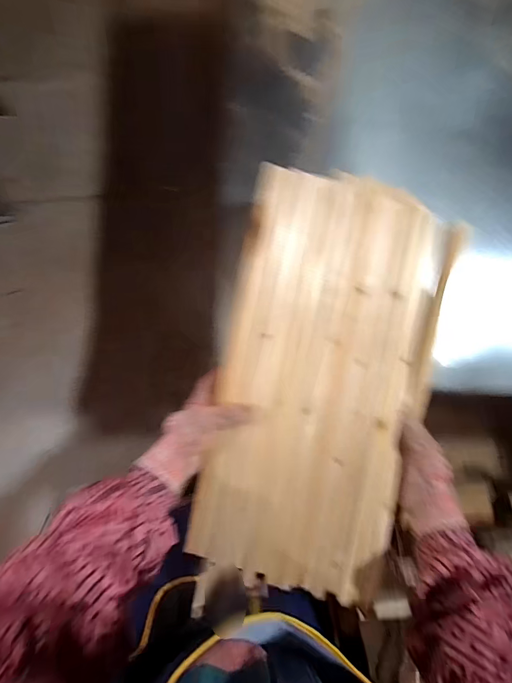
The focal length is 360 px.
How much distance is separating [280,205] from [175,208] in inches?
32.28

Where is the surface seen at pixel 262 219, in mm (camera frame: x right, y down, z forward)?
(8, -151, 450)

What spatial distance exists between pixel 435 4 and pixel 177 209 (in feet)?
2.66

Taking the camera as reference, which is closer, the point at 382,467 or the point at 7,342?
the point at 382,467

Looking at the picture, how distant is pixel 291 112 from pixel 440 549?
60.3 centimetres

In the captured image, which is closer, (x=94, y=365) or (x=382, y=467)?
(x=382, y=467)

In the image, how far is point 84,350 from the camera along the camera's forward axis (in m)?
1.15

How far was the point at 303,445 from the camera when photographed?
0.45m

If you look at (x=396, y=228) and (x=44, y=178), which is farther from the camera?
(x=44, y=178)

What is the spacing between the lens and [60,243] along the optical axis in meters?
1.37

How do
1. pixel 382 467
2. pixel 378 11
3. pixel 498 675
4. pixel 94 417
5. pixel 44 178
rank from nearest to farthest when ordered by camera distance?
1. pixel 498 675
2. pixel 382 467
3. pixel 378 11
4. pixel 94 417
5. pixel 44 178

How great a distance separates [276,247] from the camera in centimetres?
45.0

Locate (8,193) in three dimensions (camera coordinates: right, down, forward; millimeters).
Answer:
(-836, -500, 1218)

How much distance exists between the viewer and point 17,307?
1.37m

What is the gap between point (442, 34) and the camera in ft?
2.02

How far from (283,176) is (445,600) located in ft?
1.62

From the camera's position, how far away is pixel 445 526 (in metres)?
0.40

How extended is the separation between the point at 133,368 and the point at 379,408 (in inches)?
35.88

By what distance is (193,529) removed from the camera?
43.8 cm

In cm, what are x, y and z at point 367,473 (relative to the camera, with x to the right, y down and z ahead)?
(13.7, 16.2, 44.2)

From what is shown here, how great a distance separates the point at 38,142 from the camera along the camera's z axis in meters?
1.17

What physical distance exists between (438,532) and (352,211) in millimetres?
392

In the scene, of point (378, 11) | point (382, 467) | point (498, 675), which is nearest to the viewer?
point (498, 675)
